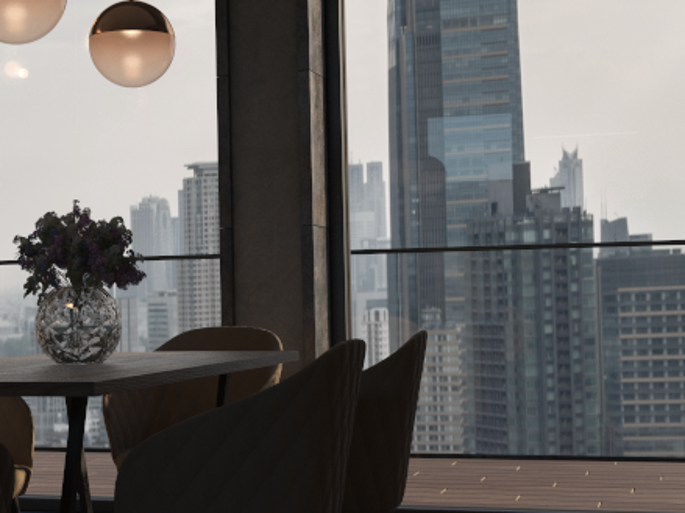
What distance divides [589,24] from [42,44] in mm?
2311

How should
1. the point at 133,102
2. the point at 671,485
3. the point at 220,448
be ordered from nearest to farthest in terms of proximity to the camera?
the point at 220,448 < the point at 671,485 < the point at 133,102

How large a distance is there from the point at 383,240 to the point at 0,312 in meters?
1.73

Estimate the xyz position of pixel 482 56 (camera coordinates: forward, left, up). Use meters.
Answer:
(5.47, -0.55, 0.78)

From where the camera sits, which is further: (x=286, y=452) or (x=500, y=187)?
(x=500, y=187)

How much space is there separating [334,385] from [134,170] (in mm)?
3256

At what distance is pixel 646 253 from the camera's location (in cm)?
530

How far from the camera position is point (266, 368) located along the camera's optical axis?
4408 millimetres

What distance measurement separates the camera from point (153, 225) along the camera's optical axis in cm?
578

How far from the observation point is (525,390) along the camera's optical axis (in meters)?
5.40

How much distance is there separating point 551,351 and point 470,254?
49 cm

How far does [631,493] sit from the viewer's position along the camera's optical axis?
5297 mm

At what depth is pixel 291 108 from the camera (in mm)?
5367

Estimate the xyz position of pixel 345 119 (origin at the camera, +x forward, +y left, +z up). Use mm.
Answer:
(5593, -10, 556)

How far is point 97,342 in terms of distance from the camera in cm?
332

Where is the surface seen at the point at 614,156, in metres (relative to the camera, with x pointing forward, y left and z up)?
(5.34, -1.03, 0.38)

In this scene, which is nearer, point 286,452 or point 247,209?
point 286,452

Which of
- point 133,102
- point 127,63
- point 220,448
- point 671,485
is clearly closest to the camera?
point 220,448

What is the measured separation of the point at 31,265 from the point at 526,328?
8.22 feet

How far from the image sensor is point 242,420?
2.64m

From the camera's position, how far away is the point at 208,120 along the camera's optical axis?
573 centimetres

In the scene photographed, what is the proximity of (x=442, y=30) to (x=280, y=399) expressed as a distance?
10.3 feet

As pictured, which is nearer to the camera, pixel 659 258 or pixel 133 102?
pixel 659 258
